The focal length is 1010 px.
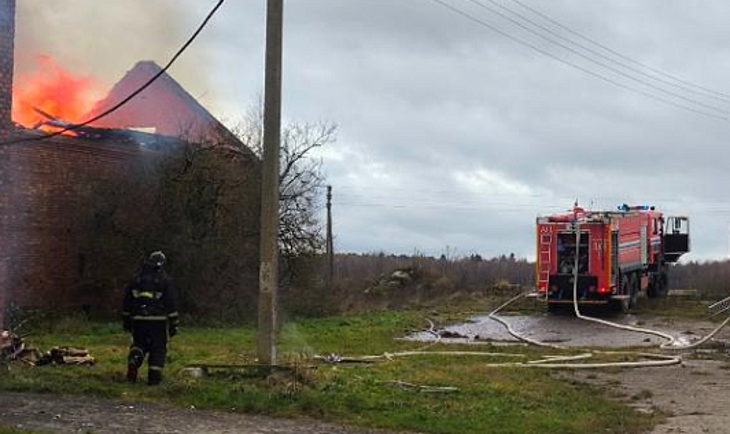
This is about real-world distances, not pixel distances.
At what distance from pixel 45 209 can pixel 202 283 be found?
3.96 meters

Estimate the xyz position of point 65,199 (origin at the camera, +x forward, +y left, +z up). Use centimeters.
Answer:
(2328, 695, 40)

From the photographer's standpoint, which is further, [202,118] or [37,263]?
[202,118]

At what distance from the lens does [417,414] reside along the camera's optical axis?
1102 cm

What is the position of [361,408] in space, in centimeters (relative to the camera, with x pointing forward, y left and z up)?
(1132, 4, -212)

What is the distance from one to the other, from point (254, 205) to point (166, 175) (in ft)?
7.53

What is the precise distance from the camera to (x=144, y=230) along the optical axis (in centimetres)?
2309

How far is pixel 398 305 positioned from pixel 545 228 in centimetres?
729

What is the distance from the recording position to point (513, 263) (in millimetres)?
58041

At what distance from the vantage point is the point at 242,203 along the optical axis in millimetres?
24482

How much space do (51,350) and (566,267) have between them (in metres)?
15.9

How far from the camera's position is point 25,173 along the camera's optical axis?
2250 centimetres

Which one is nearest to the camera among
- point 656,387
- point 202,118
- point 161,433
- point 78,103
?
point 161,433

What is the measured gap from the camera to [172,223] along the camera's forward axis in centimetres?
2323

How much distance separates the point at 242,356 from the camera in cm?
1544

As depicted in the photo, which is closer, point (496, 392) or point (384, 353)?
point (496, 392)

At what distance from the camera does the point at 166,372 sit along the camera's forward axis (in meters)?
13.4

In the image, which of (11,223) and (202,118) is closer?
(11,223)

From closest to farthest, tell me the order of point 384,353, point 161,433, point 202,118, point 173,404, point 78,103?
point 161,433, point 173,404, point 384,353, point 78,103, point 202,118

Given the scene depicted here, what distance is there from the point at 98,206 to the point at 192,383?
11986 millimetres

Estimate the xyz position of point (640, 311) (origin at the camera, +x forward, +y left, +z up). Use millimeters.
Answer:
(28588, -7648, -2608)

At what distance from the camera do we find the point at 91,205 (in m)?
23.4

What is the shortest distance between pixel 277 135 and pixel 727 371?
8.58m
